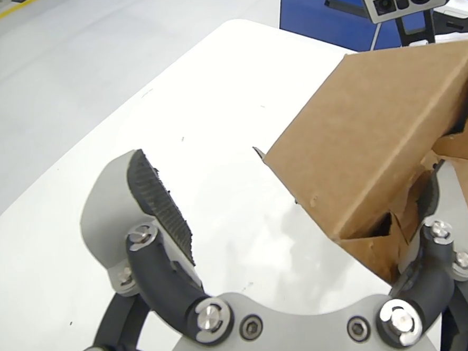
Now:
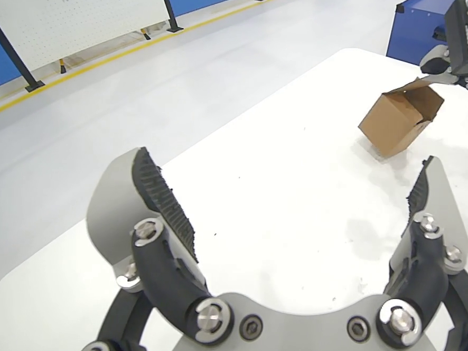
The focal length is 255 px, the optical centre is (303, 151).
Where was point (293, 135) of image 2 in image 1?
[169, 148]
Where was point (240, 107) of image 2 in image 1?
[124, 93]
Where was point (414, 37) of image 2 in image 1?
[306, 5]
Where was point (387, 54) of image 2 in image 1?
[281, 25]
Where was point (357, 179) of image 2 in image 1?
[253, 196]
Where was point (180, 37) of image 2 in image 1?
[31, 7]
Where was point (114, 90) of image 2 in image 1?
out of view
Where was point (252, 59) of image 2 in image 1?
[132, 29]
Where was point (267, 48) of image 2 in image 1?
[150, 14]
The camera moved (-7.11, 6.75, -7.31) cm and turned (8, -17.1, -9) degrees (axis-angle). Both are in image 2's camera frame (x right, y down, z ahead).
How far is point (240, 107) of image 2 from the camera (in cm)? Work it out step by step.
In image 1: (124, 93)
Lens distortion: too large to triangulate
Estimated depth ≈ 173.9 cm
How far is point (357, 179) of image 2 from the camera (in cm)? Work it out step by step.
In image 1: (253, 196)
Lens distortion: small
Corrected for the turn = (253, 196) rotated by (-8, 17.1, 9) degrees = (320, 230)
Shift in y = 230 - 179 = 51 px
Pixels from centre = 230 - 151 = 79 px
Depth = (focal length × move down - pixels from centre × move ahead) / shift = (255 × 6.75 - 79 × (-7.31)) / 51 = (1721.25 - (-577.49)) / 51 = 2298.74 / 51 = 45.1 cm
